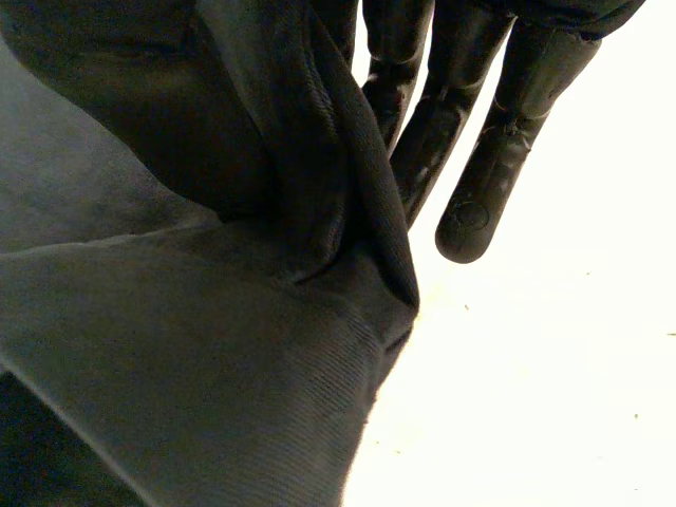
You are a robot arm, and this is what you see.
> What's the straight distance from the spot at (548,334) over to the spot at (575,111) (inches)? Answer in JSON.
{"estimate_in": 14.4}
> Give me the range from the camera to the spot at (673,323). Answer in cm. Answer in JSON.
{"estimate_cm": 56.2}
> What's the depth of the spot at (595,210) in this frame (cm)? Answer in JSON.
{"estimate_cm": 63.2}
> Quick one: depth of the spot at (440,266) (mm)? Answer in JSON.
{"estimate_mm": 716}
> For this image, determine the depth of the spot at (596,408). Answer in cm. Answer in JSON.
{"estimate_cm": 58.0}
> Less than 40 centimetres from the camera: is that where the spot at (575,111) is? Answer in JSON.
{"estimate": false}
